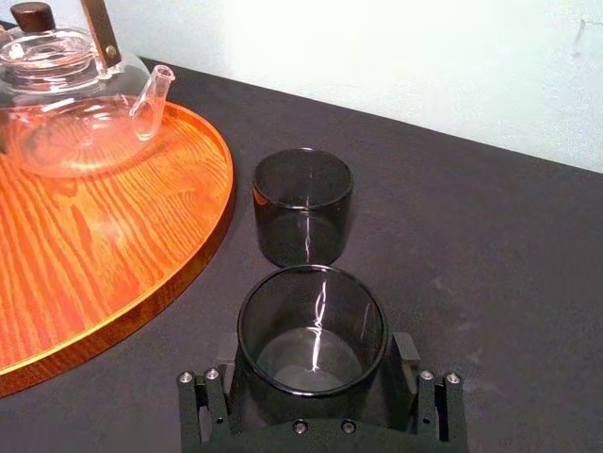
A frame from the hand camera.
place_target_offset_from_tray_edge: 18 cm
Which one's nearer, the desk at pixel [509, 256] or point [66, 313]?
Point [66, 313] is nearer.
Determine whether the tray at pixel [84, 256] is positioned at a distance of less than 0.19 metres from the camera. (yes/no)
No.
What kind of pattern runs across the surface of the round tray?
Wood grain lines
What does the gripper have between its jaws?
It has a dark, see-through glass cup between its jaws.
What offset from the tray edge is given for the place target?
18 cm
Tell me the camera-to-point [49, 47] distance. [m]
It's 0.286 metres away.
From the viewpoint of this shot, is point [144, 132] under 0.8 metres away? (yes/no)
Yes.
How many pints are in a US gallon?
There are 8 pints in a US gallon.
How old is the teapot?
I can't tell the teapot's age from a photo.
